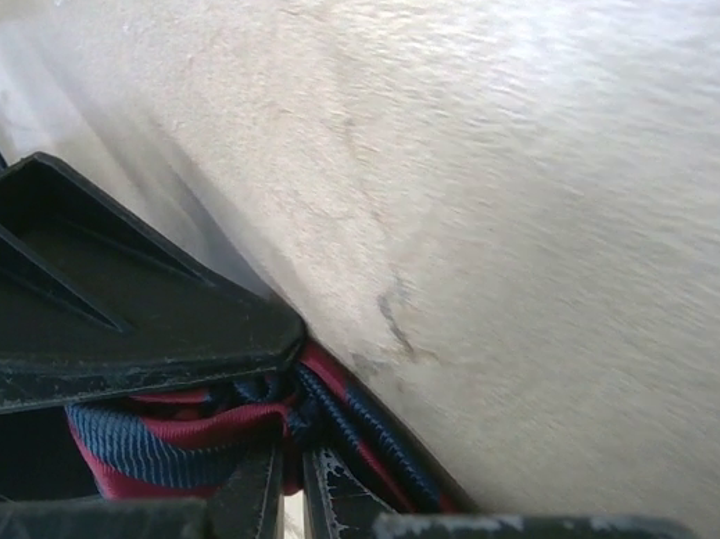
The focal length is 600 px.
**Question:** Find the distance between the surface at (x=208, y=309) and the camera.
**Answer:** Roughly 13.3 centimeters.

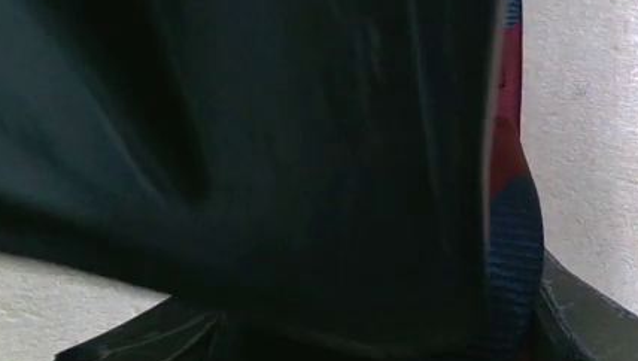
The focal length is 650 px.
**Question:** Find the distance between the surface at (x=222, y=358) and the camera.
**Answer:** Roughly 8.6 centimeters.

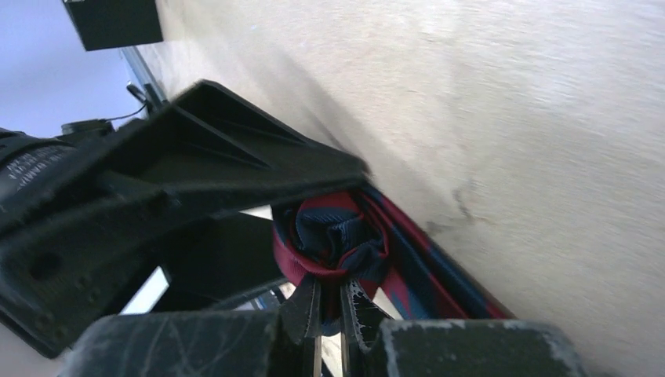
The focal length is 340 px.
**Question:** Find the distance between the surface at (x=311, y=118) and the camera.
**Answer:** Roughly 17.6 centimeters.

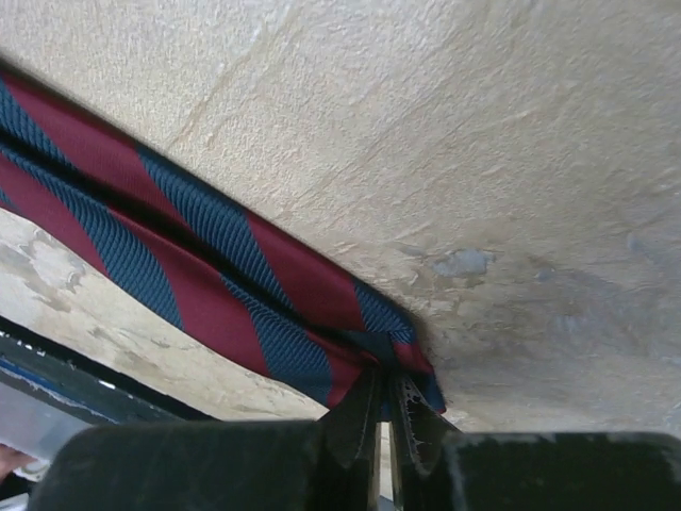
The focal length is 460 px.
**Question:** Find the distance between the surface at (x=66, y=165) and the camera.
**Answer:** Roughly 13.2 centimeters.

